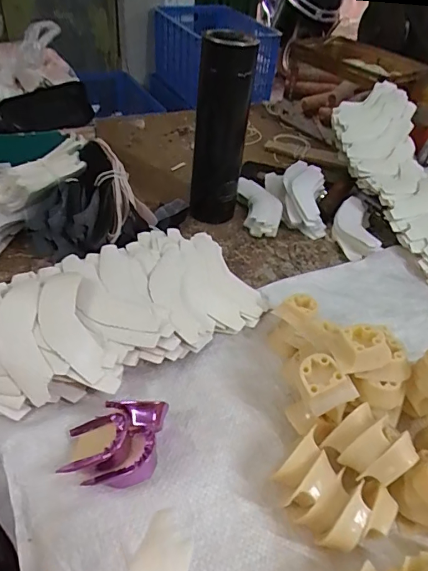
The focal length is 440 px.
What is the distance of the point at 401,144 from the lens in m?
0.684

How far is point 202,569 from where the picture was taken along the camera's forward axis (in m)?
0.286

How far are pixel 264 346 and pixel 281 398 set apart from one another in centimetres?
6.4

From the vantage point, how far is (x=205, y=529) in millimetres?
304

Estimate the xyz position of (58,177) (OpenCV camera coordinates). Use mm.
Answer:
(-189, -131, 533)

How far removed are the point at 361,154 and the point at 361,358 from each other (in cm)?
43.1

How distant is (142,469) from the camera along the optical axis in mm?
302

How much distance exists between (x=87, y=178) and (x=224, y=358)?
0.944ft

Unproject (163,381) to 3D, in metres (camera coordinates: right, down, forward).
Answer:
(-0.046, 0.086, 0.393)

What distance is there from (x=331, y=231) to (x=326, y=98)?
1.148 feet

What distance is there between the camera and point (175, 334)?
38.6 cm

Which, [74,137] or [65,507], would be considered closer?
[65,507]

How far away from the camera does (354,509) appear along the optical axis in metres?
0.282

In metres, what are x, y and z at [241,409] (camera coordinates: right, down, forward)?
(0.024, 0.106, 0.374)

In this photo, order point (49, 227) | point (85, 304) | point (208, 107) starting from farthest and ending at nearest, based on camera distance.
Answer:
point (208, 107), point (49, 227), point (85, 304)

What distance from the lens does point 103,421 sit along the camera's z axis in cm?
33.3

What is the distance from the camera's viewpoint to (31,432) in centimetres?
33.7

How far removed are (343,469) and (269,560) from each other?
3.10 inches

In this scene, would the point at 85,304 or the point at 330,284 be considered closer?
the point at 85,304

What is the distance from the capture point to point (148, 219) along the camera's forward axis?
0.550 m

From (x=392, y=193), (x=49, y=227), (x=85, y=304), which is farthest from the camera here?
(x=392, y=193)

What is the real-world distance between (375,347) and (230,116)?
1.156ft
